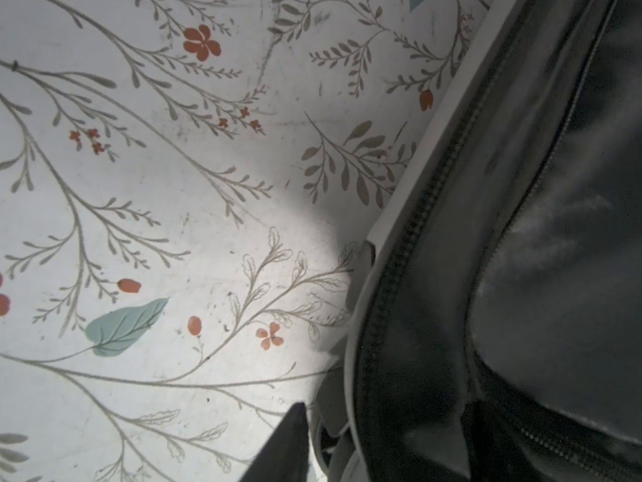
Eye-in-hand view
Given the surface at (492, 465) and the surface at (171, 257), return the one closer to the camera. the surface at (492, 465)
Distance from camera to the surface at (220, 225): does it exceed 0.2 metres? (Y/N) N
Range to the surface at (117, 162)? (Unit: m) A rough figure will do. approx. 0.16 metres
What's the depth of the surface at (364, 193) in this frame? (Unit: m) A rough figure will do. approx. 0.18 metres
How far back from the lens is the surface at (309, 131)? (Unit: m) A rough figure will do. approx. 0.17 metres
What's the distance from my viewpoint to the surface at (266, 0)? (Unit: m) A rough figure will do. approx. 0.16 metres
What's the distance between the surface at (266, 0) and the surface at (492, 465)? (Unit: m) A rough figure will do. approx. 0.18 metres
